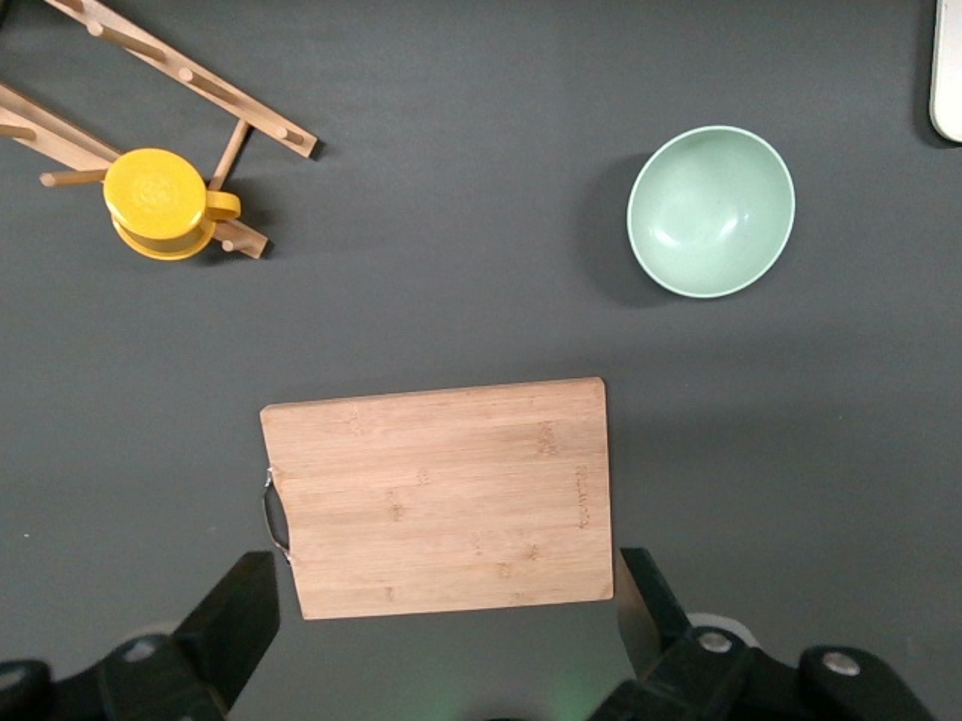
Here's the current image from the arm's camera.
> How far to the side of the end effector does the board @ column 439, row 497 lie? In centimetres, please. Format: JSON Positive means right.
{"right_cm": -3.6}
> How far does the TCP still need to travel forward to reach the level of the board @ column 439, row 497? In centimetres, please. Format: JSON
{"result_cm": 40.8}
